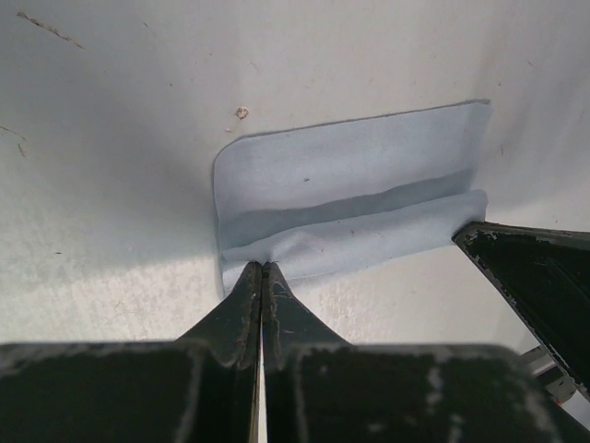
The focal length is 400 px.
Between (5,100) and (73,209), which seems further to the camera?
(73,209)

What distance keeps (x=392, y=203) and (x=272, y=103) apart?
81 mm

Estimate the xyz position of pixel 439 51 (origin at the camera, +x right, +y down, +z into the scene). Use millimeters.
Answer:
(56, -66, 159)

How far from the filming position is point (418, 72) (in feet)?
0.519

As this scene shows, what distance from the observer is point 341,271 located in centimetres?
19.1

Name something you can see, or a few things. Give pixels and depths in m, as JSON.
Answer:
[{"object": "cloth", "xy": [344, 188], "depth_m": 0.168}]

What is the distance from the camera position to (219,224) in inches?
5.78

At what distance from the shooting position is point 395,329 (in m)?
0.241

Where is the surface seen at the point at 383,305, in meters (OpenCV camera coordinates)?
(0.048, 0.046, 0.223)

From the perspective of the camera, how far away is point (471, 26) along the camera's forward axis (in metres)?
0.160

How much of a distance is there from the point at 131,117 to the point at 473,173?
0.166 meters

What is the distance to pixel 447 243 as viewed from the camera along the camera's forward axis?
0.200 metres

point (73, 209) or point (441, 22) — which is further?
point (441, 22)

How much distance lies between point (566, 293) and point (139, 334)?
0.176m

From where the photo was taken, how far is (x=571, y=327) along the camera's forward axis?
0.172 metres

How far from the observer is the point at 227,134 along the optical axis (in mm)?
132

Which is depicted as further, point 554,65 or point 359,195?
point 554,65

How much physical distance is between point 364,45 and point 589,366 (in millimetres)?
155
